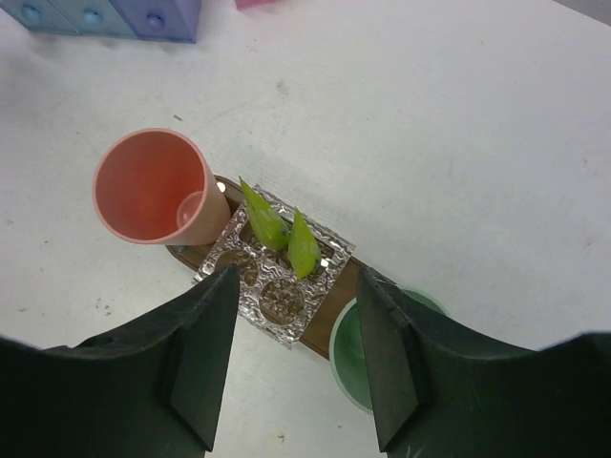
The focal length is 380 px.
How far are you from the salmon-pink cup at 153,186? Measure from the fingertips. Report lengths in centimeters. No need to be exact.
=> 24 centimetres
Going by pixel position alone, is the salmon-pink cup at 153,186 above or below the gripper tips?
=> above
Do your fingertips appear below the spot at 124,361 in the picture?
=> no
